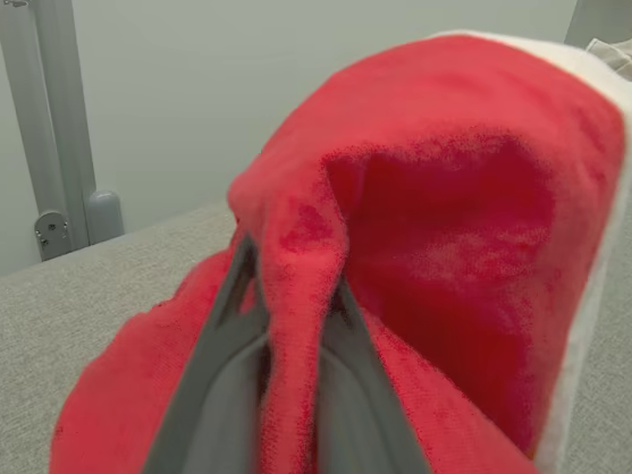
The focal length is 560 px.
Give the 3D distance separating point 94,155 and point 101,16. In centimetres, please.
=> 15.9 cm.
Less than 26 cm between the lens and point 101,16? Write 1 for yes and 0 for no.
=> 0
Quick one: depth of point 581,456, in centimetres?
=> 25.8 cm.
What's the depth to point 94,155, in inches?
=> 24.5 in.
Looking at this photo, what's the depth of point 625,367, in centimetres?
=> 30.8 cm.
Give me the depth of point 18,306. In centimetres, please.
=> 30.8 cm.
